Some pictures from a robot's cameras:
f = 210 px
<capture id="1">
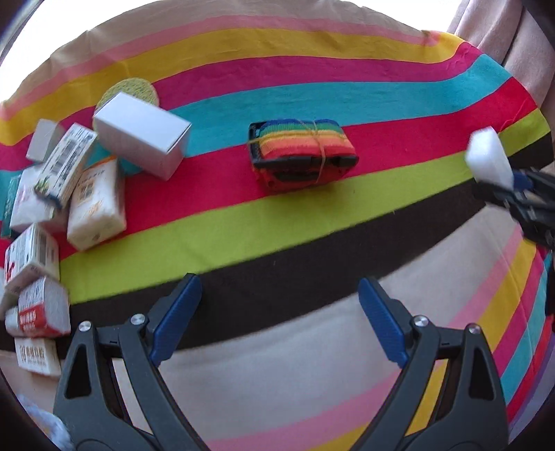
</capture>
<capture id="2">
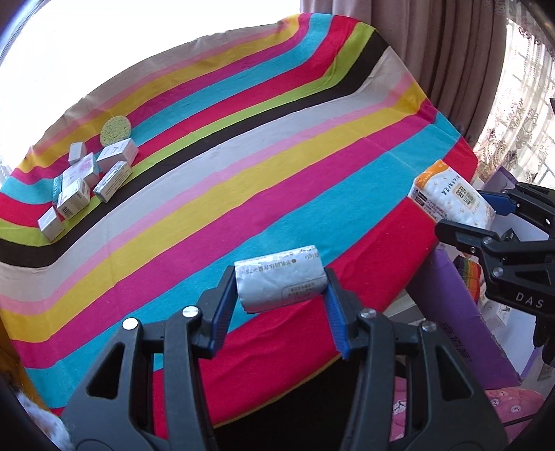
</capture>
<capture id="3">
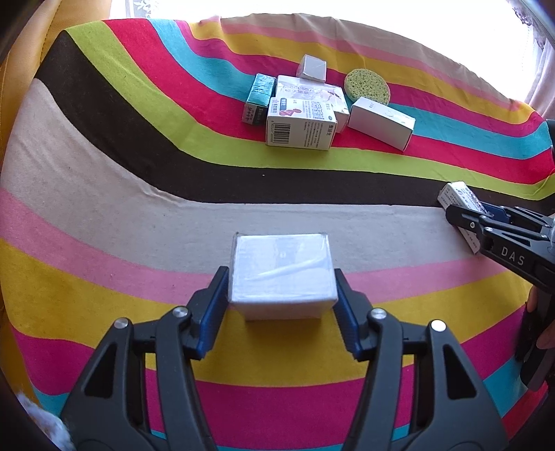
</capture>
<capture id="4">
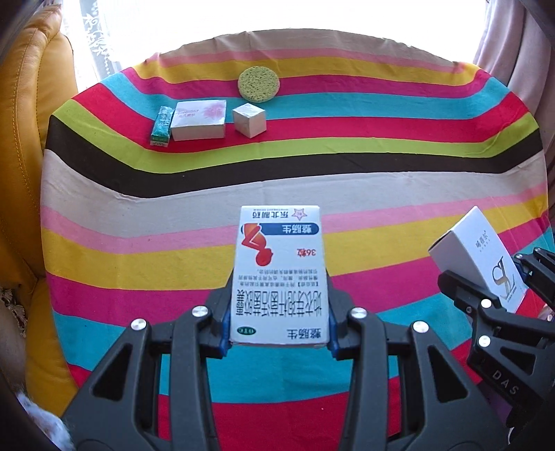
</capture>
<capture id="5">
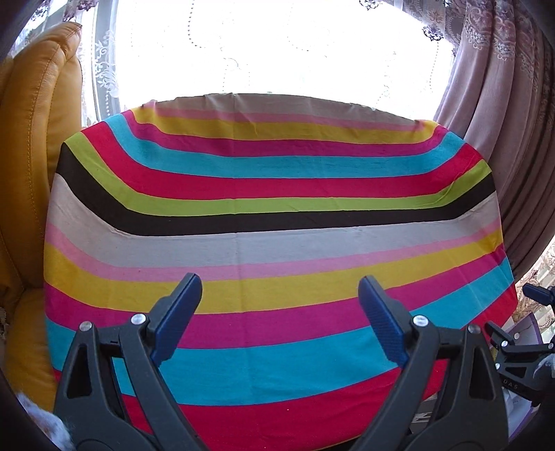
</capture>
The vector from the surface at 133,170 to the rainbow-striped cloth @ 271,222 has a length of twenty-nine centimetres.
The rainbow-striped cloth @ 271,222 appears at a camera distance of thirty-five centimetres.
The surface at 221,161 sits forty-three centimetres from the camera.
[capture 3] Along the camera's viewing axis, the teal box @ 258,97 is twenty-two centimetres out.
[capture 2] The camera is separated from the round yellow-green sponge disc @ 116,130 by thirty-three centimetres.
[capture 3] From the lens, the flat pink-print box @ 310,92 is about twenty-four centimetres away.
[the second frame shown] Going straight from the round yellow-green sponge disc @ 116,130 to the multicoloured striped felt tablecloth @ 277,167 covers thirty-eight centimetres.
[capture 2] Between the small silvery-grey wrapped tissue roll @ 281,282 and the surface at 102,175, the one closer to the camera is the small silvery-grey wrapped tissue roll @ 281,282.
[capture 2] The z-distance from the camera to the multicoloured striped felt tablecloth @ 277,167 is twenty-seven centimetres.
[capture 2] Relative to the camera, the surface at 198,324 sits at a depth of seven centimetres.
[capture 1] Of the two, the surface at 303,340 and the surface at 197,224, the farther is the surface at 197,224.
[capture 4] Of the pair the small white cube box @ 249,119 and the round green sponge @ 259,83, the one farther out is the round green sponge.
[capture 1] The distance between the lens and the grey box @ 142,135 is twelve centimetres.
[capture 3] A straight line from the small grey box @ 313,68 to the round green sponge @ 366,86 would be ten centimetres long.
